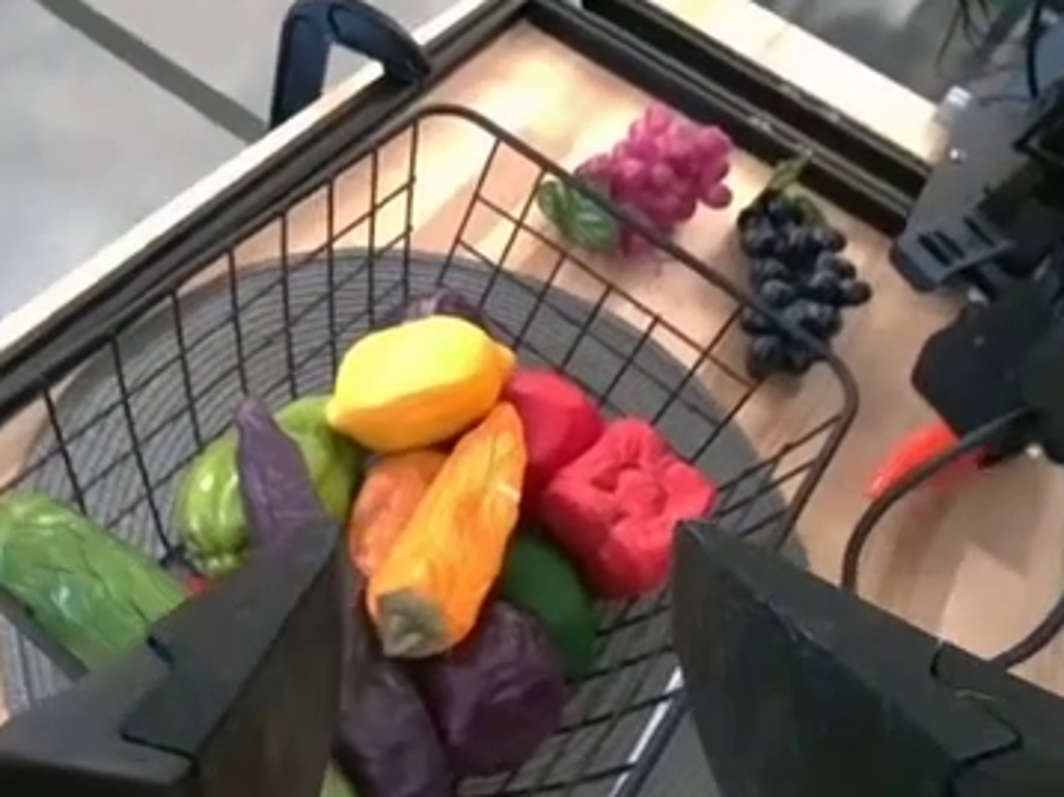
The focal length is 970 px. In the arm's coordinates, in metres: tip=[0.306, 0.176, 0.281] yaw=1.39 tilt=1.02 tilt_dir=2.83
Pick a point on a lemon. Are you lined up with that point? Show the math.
Lemon: at (417, 382)
Going straight down, the gripper lands: below the picture
Offset right in the picture ≈ 0.023 m
Offset up in the picture ≈ 0.187 m
Picture right, in the arm's axes = (cos(yaw), sin(yaw)) = (cos(1.39), sin(1.39)) = (0.180, 0.984)
Picture up, in the arm's axes = (-sin(yaw), cos(yaw)) = (-0.984, 0.180)
Move = offset right * picture right + offset up * picture up = 0.023 * (0.180, 0.984) + 0.187 * (-0.984, 0.180) = (-0.180, 0.056) m
Goal = tip + move = (0.306, 0.176) + (-0.180, 0.056) = (0.126, 0.232) m
Distance to move = sqrt((-0.180)^2 + 0.056^2) = 0.189 m
Lined up (within 0.02 m)? 0.189 >= 0.02, so no
